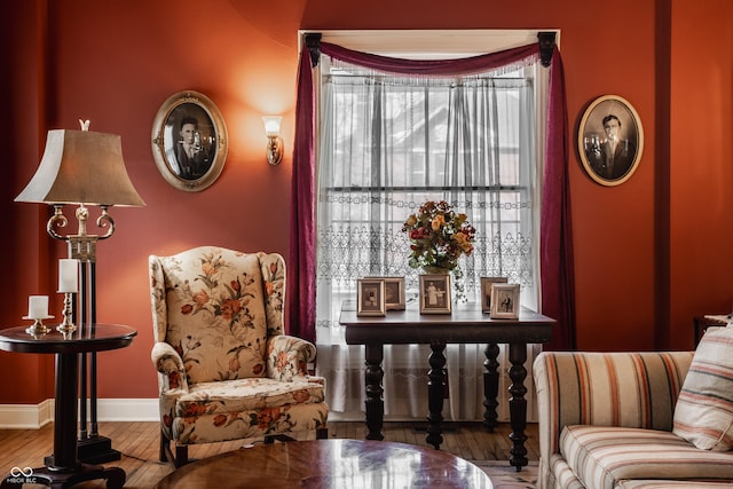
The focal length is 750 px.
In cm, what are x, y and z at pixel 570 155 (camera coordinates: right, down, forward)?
(130, -57, 475)

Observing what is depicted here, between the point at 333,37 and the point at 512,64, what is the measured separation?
3.75 feet

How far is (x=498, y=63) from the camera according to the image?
4684 millimetres

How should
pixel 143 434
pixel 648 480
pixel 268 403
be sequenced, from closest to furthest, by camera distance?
pixel 648 480
pixel 268 403
pixel 143 434

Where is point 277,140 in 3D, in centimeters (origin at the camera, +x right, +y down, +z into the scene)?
(-56, -65, 470)

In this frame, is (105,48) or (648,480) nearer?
(648,480)

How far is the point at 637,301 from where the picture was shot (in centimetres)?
478

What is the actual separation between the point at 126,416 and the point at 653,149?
3754mm

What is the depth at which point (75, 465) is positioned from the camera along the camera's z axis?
3461mm

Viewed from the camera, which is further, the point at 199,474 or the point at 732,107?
the point at 732,107

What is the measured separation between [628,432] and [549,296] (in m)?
1.97

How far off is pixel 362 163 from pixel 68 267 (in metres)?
1.97

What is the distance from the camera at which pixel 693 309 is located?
4602 millimetres

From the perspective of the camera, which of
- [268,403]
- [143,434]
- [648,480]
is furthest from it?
[143,434]

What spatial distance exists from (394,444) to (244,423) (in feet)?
3.28

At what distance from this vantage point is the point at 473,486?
7.39 feet

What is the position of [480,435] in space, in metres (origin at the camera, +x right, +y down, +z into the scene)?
(0.68, 1.14, 4.48)

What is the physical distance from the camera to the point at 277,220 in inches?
188

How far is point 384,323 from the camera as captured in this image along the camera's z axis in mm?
3699

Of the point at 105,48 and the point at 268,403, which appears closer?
the point at 268,403

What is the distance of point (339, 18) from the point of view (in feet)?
15.6

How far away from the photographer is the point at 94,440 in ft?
13.1

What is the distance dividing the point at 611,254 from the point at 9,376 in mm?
3815
